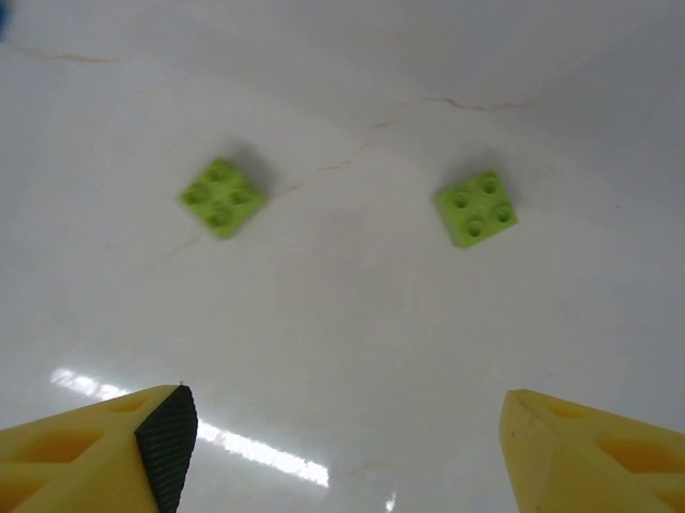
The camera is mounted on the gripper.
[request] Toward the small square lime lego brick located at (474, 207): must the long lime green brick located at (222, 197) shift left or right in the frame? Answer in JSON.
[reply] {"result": "right"}
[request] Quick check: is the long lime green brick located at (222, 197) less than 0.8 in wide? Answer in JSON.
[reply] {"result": false}
